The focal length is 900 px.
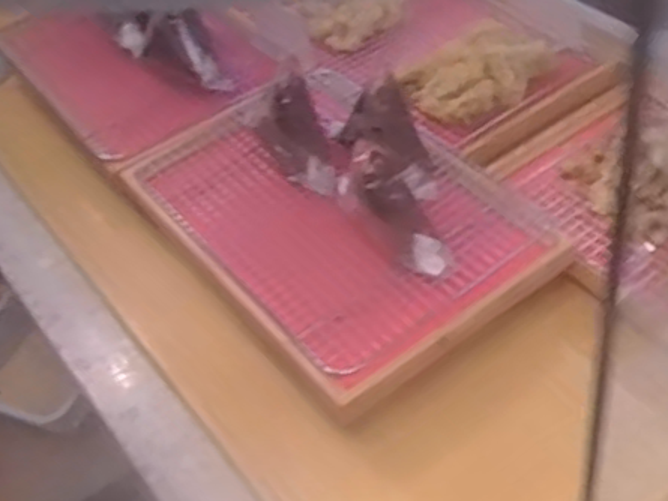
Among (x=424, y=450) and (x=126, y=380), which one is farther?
(x=126, y=380)

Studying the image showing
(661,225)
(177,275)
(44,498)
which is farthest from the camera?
(44,498)

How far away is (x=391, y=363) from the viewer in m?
0.611

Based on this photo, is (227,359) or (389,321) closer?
(389,321)

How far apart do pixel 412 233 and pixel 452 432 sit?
14.7 centimetres

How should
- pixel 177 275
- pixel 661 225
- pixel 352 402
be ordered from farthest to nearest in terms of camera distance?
pixel 177 275
pixel 661 225
pixel 352 402

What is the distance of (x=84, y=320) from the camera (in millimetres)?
800

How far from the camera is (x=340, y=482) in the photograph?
0.641m

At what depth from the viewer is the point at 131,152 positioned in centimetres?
83.1

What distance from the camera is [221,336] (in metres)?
0.716

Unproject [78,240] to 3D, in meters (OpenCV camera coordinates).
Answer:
(-0.236, -0.009, 0.843)

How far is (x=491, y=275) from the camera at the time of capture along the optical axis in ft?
2.144

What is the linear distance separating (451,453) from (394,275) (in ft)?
0.437

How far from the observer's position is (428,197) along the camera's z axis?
0.732 m

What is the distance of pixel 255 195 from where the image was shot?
0.759m

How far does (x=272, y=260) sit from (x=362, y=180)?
10.6cm

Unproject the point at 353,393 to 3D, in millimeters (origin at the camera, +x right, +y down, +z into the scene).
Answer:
(13, 97, 608)

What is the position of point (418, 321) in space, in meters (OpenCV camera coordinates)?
(0.060, 0.051, 0.635)

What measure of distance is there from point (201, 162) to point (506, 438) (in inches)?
14.13

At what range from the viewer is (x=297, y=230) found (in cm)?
71.2

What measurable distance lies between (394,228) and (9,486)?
0.631m

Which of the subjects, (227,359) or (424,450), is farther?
(227,359)

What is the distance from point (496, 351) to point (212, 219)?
259 mm
